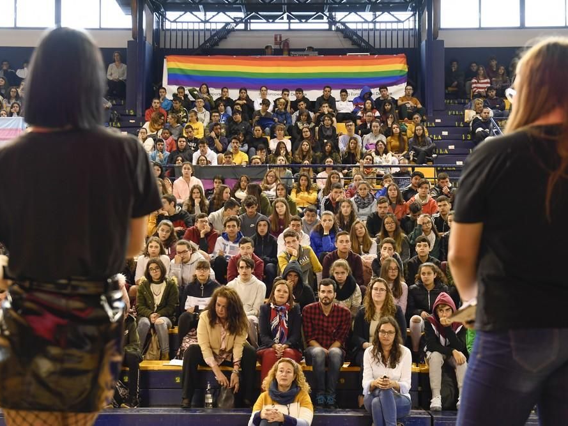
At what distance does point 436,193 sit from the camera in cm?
1091

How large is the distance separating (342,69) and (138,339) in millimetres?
11760

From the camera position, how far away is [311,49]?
60.6 ft

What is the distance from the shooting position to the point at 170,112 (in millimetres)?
15579

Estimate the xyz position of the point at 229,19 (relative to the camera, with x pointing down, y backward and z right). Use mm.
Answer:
(-5090, -19219, -1445)

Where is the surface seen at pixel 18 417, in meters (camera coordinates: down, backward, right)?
(0.53, -1.89, -0.69)

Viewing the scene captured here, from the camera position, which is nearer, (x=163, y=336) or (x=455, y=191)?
(x=163, y=336)

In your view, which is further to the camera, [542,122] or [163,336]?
[163,336]

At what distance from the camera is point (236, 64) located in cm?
1770

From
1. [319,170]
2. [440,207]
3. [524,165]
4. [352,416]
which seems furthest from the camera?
[319,170]

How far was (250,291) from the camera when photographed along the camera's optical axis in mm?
7570

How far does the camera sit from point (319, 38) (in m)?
19.1

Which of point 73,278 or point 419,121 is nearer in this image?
point 73,278

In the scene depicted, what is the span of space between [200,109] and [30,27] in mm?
6424

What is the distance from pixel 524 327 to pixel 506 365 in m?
0.10

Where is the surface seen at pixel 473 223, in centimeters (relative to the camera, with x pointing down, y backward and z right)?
(3, -184, 48)

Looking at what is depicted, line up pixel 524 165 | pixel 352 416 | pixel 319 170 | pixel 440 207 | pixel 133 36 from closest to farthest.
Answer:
pixel 524 165 → pixel 352 416 → pixel 440 207 → pixel 319 170 → pixel 133 36

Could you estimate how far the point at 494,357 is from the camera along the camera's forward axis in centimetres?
178

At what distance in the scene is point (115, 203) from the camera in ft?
6.35

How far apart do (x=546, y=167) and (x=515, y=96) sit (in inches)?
10.9

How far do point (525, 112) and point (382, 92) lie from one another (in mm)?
14490

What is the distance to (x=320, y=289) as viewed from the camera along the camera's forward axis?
7.11m

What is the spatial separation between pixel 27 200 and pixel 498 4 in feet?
61.6
